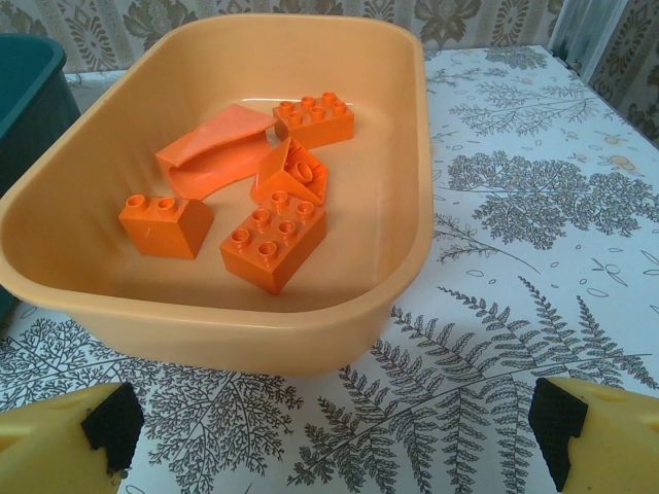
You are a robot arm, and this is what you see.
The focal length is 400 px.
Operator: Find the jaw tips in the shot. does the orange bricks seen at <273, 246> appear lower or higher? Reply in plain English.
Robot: The orange bricks seen at <273, 246> is higher in the shot.
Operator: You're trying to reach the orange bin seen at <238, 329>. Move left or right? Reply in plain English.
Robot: With respect to the fingers, the orange bin seen at <238, 329> is located on the left.
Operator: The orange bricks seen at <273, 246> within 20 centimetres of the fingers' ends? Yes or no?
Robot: Yes
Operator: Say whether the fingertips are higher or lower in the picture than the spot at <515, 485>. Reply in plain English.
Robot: The fingertips are higher in the picture.
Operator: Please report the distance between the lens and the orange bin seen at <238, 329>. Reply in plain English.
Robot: The orange bin seen at <238, 329> lies at roughly 11.9 centimetres from the camera.
